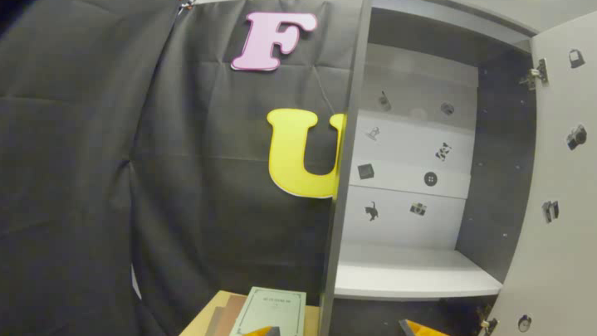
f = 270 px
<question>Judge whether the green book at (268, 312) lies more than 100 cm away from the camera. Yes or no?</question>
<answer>no</answer>
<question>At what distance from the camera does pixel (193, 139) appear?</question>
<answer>89.8 cm</answer>
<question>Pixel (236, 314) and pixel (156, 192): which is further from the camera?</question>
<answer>pixel (156, 192)</answer>
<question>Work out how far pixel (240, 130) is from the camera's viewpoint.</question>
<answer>89.5 cm</answer>
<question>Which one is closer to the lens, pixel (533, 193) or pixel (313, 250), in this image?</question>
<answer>pixel (533, 193)</answer>
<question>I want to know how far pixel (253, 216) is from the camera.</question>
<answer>87.3 cm</answer>
